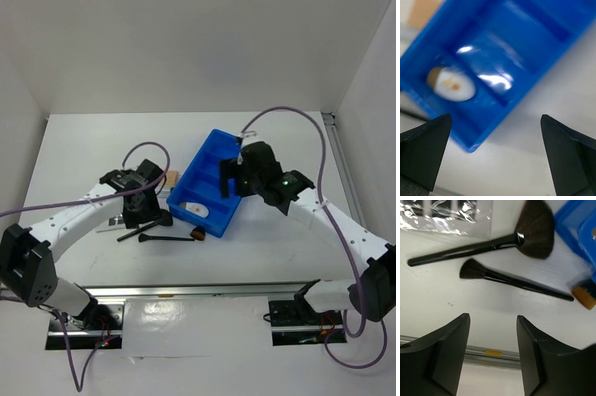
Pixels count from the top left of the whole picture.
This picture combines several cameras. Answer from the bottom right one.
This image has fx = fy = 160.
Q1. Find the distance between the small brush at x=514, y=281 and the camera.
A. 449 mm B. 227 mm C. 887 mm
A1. B. 227 mm

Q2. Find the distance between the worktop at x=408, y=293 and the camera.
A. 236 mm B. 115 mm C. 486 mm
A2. A. 236 mm

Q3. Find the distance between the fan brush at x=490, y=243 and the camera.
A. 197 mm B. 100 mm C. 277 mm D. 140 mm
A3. A. 197 mm

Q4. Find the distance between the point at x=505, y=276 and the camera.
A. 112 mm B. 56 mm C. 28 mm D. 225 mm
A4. D. 225 mm

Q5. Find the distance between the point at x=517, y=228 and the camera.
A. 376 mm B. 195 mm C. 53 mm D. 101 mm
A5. B. 195 mm

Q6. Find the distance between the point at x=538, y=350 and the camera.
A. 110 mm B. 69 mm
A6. B. 69 mm

